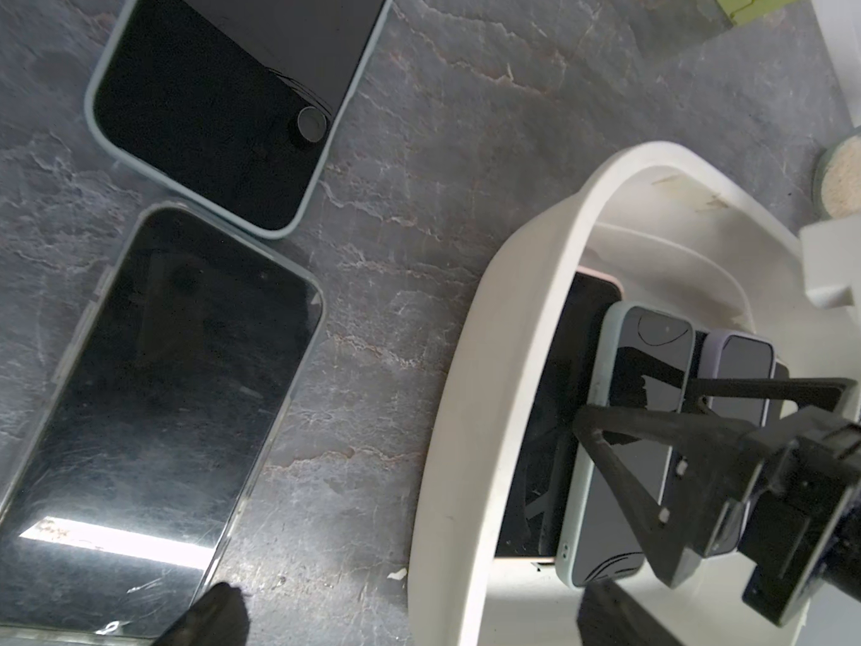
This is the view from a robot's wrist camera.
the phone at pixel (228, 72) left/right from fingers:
66 millimetres to the left
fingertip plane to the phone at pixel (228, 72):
119 millimetres
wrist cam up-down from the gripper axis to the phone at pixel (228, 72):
106 millimetres up
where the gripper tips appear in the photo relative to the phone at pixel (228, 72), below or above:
below
